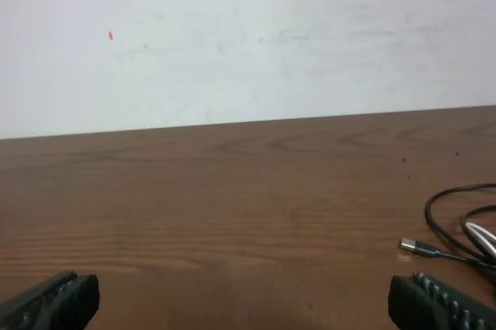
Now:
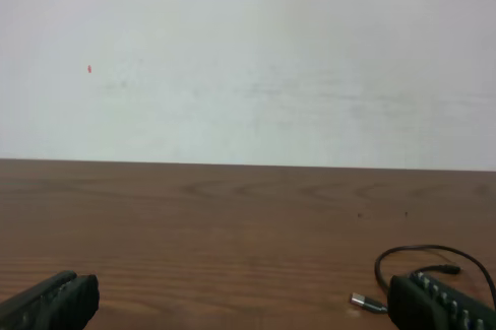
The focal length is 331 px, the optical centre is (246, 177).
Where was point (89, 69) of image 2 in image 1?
[109, 36]
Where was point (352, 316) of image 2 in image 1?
[403, 261]
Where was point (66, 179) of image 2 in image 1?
[103, 150]
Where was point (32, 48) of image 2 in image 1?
[52, 21]
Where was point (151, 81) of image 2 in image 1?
[173, 41]
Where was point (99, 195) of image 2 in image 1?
[135, 162]
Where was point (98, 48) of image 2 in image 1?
[115, 12]
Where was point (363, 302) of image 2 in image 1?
[414, 246]
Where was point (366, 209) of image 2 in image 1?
[411, 153]
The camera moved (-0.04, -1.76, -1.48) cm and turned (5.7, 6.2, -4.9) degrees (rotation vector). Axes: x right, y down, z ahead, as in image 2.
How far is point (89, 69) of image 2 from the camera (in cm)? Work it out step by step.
Match in image 1: (109, 36)
Lens distortion: small
With the camera's turn undone = (109, 36) rotated by (-5.7, -6.2, 4.9) degrees = (83, 55)
Shift in y = 55 - 69 = -14 px
Pixels from centre = 55 - 177 = -122 px
Depth = (focal length * move down - pixels from centre * move ahead) / shift = (331 * (-1.76) - (-122) * (-1.48)) / (-14) = (-582.56 - 180.56) / (-14) = -763.12 / (-14) = 54.5 cm
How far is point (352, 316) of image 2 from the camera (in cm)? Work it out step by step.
Match in image 1: (403, 261)
Lens distortion: small
With the camera's turn undone = (403, 261) rotated by (-5.7, -6.2, 4.9) degrees = (356, 304)
Shift in y = 304 - 316 = -12 px
Pixels from centre = 304 - 177 = 127 px
Depth = (focal length * move down - pixels from centre * move ahead) / shift = (331 * (-1.76) - 127 * (-1.48)) / (-12) = (-582.56 - (-187.96)) / (-12) = -394.6 / (-12) = 32.9 cm
